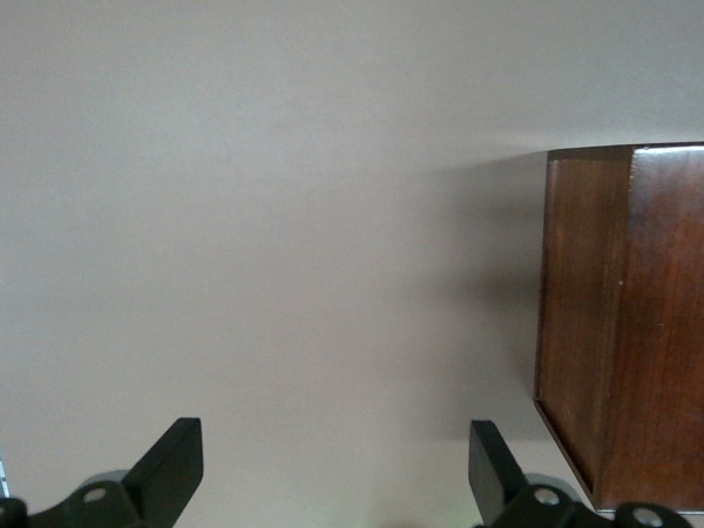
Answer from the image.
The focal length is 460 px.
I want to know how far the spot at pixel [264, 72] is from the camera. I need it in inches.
22.6
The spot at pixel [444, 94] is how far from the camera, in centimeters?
55.8
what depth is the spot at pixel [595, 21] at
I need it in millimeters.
525
